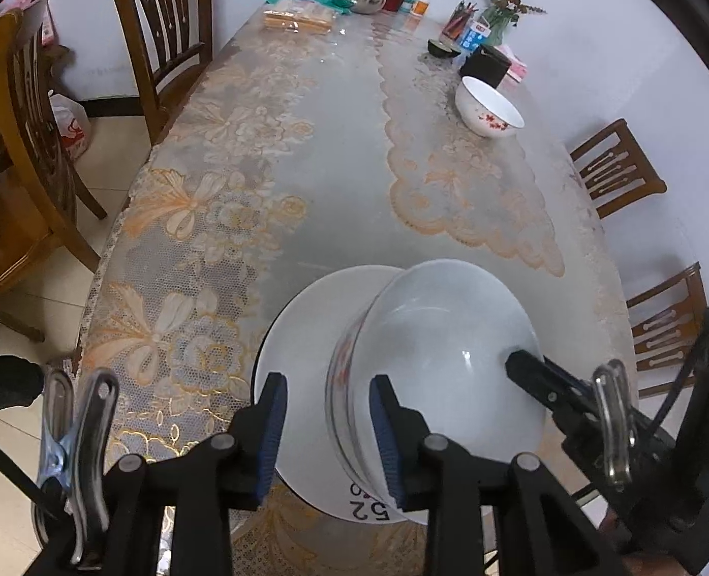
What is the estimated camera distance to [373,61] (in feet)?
1.49

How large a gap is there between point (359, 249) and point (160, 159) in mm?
220

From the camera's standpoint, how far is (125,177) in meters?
0.98

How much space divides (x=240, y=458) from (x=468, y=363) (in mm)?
140

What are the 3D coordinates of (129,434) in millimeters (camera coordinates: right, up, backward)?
(-158, -104, -160)

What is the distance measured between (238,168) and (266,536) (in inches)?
12.58

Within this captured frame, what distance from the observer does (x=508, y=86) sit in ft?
2.24

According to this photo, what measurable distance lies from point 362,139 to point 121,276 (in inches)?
11.65

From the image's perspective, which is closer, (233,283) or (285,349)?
(285,349)

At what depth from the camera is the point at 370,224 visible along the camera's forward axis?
29.4 centimetres

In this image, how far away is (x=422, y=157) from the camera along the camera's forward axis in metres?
0.36

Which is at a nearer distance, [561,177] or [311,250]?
[311,250]

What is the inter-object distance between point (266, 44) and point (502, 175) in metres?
0.44

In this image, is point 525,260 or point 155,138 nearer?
point 525,260

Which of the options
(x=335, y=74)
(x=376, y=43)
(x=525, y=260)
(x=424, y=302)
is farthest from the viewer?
(x=376, y=43)

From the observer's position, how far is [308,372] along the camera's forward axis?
18.3cm

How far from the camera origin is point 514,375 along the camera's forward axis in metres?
0.15

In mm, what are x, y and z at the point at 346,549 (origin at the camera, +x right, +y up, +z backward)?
(-1, -200, -177)

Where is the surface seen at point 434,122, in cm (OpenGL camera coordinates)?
(12.7, 25.1, -41.7)

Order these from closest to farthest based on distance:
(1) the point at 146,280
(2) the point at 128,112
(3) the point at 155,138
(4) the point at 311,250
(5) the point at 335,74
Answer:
(1) the point at 146,280 < (4) the point at 311,250 < (5) the point at 335,74 < (3) the point at 155,138 < (2) the point at 128,112

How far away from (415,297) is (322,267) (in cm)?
12.0

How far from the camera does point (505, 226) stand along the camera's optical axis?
372mm

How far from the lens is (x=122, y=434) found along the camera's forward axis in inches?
6.21
